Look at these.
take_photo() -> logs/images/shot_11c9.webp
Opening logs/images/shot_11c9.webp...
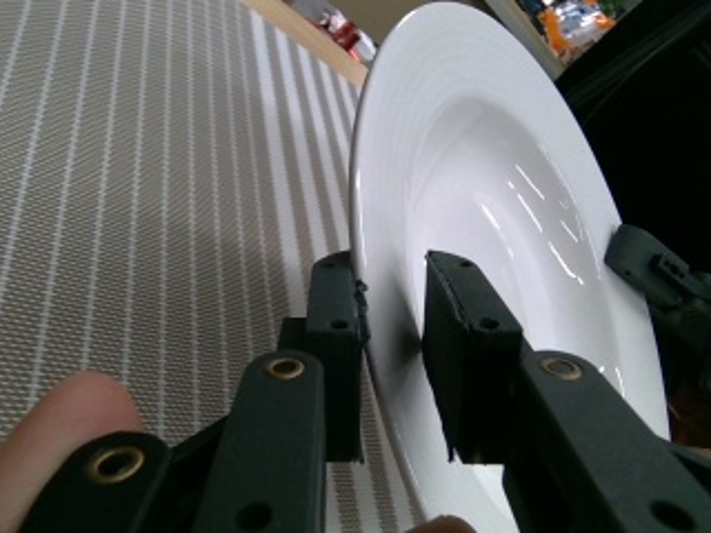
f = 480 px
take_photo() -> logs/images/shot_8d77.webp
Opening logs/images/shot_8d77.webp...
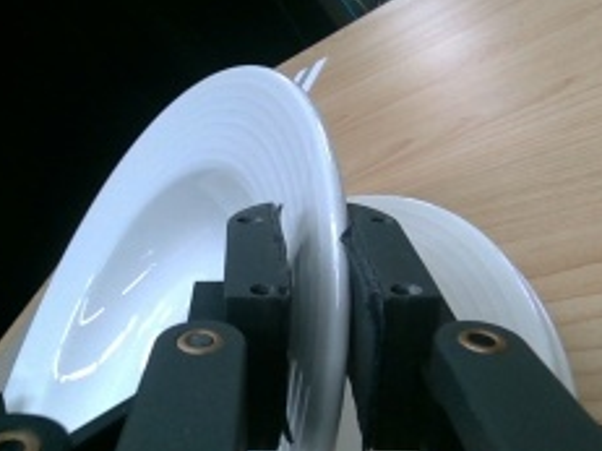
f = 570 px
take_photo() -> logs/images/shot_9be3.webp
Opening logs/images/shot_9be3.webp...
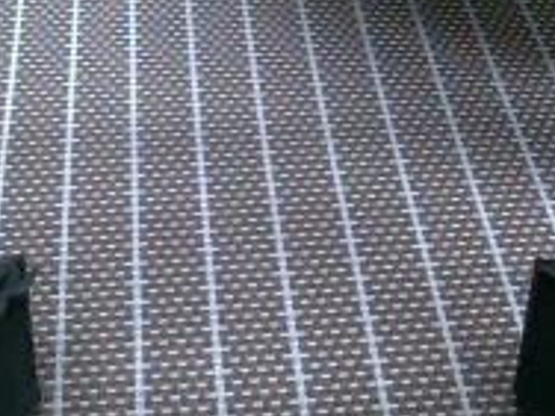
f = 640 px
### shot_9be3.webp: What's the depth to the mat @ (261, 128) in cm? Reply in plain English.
Roughly 13.0 cm.

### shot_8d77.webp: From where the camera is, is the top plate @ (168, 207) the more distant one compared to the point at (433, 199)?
No

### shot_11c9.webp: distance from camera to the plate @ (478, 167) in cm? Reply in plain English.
20.0 cm or so.

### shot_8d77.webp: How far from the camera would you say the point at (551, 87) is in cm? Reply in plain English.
Its depth is about 26.7 cm.

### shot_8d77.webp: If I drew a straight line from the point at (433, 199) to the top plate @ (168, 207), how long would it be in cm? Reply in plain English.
It comes to 12.4 cm.

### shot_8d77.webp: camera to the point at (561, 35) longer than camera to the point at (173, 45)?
No

